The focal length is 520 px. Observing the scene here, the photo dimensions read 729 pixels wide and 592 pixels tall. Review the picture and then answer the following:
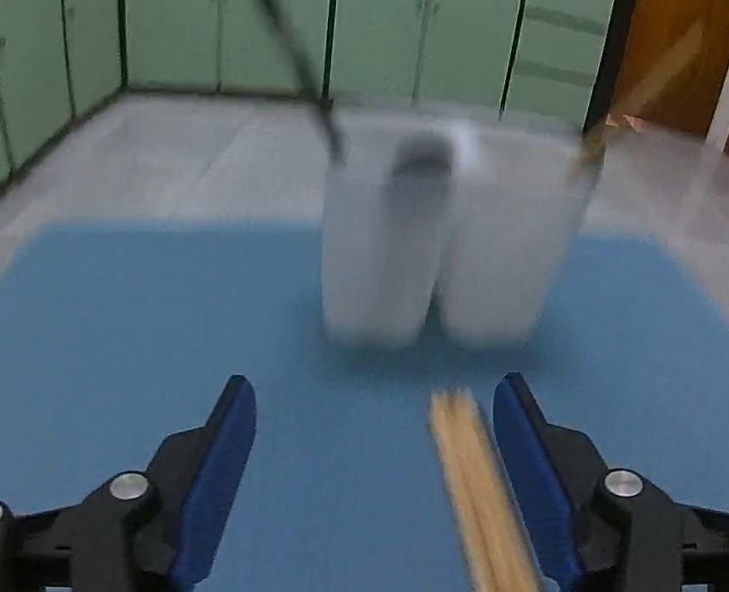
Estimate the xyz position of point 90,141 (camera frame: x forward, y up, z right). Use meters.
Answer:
(1.671, 0.553, -1.023)

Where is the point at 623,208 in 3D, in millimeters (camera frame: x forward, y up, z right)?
(1639, 294, 911)

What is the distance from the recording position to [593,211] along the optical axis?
1.590 metres

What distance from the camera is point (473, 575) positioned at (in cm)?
20.7

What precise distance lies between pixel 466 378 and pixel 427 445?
56mm

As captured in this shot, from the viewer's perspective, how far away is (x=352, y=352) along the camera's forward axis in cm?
31.3

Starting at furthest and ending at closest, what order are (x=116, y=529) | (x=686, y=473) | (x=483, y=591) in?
1. (x=686, y=473)
2. (x=483, y=591)
3. (x=116, y=529)

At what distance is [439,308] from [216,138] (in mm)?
1632

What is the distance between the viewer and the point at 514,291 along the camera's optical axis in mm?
299

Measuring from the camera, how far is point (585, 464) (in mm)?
86

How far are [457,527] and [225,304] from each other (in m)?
0.202

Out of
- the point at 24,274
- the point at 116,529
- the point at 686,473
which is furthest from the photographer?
the point at 24,274

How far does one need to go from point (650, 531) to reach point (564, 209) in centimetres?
21.8

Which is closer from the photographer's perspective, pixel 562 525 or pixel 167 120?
pixel 562 525

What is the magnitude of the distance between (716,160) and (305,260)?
276.5 centimetres

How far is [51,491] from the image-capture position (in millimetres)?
212

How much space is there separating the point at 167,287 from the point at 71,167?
1506 mm

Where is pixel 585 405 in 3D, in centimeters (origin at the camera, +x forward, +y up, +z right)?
(29.1, -6.9, 13.4)

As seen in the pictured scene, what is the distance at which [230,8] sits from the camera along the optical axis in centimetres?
181.7

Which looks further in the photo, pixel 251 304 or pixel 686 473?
pixel 251 304

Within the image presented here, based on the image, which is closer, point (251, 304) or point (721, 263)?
point (251, 304)

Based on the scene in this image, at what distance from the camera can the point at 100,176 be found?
4.864 ft

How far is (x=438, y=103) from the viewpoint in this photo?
2.013 meters
